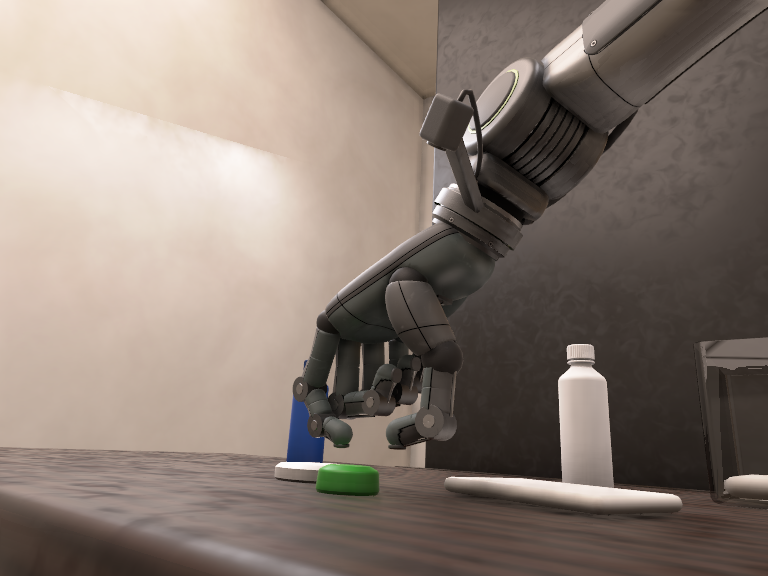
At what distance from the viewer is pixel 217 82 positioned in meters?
1.689

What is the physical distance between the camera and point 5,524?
0.231 metres

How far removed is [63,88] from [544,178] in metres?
1.375

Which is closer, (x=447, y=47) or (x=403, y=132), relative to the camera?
(x=447, y=47)

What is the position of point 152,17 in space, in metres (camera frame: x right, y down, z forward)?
(-0.671, -0.784, 1.531)

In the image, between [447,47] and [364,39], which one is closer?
[447,47]

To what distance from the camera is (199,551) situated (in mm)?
158

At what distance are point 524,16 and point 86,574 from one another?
4.704 ft

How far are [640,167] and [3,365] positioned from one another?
4.516ft

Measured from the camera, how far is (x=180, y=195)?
1.526 m

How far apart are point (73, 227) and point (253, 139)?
687mm

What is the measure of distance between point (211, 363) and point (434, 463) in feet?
2.443

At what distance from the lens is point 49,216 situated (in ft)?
4.066

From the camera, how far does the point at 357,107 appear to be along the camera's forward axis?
2280 millimetres

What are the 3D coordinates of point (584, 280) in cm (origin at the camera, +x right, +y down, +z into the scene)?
(39.5, -1.5, 104.2)

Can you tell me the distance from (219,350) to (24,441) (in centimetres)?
53.2

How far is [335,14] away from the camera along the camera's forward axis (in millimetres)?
2240

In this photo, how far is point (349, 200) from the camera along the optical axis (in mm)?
2149

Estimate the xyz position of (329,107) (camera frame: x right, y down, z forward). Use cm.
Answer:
(-21.9, -72.7, 212.6)

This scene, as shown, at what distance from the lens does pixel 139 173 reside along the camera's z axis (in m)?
1.434

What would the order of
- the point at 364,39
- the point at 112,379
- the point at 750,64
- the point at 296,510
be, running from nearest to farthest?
the point at 296,510 < the point at 750,64 < the point at 112,379 < the point at 364,39

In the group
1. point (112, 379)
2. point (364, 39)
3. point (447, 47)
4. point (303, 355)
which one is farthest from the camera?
point (364, 39)

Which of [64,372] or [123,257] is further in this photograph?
[123,257]
